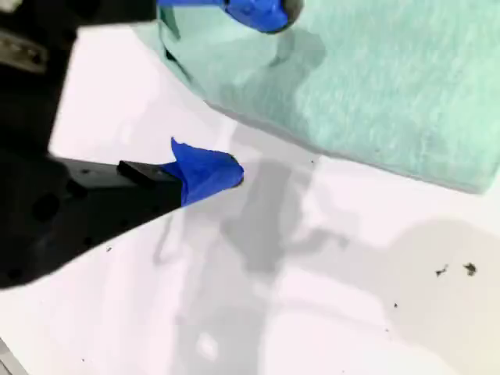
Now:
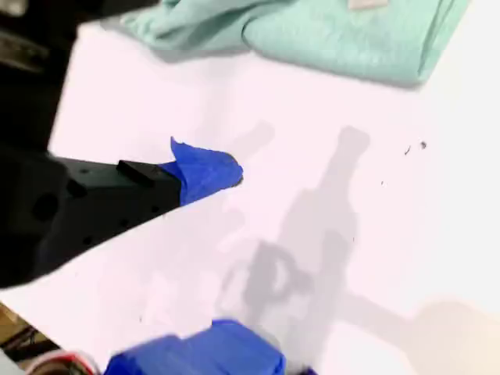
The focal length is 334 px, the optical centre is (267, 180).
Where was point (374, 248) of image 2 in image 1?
out of view
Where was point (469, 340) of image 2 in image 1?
out of view
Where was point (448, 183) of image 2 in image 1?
out of view
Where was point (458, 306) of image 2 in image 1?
out of view
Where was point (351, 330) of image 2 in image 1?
out of view
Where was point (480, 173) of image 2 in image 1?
out of view
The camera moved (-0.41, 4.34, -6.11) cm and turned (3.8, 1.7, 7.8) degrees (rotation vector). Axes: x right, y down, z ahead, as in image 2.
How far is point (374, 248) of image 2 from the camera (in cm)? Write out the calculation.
In image 1: out of view, so can't triangulate
Depth ~ 17.4 cm
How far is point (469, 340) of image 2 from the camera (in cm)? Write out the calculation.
In image 1: out of view, so can't triangulate
Depth ~ 14.9 cm
